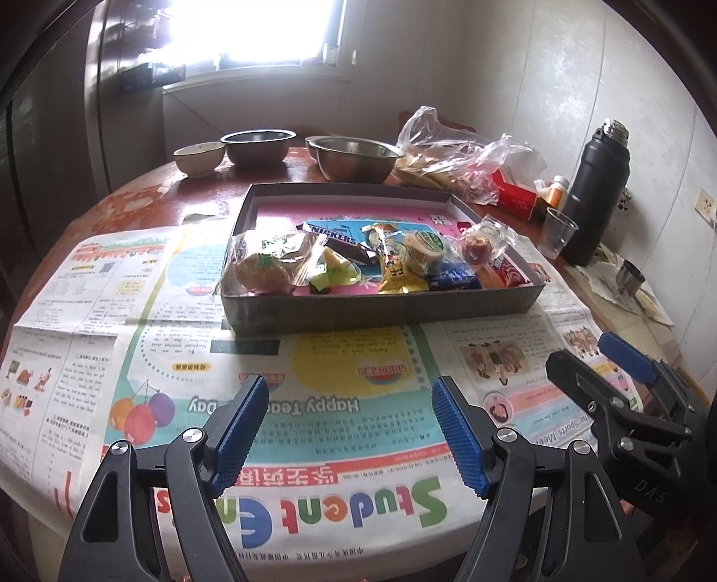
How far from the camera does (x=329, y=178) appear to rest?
0.446 meters

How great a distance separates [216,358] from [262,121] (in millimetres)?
1338

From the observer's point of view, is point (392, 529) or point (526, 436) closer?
point (392, 529)

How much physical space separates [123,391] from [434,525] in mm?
221

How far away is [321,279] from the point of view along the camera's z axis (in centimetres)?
19.9

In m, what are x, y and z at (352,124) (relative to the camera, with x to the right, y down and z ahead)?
(-0.002, -0.928, 1.187)

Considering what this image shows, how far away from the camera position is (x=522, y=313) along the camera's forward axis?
10.37 inches

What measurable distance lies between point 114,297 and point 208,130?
1.258m

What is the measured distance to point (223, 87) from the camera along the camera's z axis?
0.880 m

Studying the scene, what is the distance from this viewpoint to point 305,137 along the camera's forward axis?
3.875ft

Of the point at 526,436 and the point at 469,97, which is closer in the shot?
the point at 526,436

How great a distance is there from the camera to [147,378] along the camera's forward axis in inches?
6.05

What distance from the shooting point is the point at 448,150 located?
1.354 feet

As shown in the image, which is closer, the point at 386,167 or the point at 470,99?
the point at 386,167

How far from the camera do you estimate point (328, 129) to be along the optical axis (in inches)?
46.63

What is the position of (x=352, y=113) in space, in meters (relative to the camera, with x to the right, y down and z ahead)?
(-0.004, -0.973, 1.145)

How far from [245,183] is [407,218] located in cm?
29.1

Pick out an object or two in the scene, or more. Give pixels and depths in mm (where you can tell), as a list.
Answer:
- wrapped cake (269, 263): 166 mm
- grey shallow box (385, 309): 204 mm
- plastic cup (557, 232): 355 mm
- black flask (596, 188)
- small ceramic bowl (199, 156): 407 mm
- yellow packet (397, 268): 226 mm
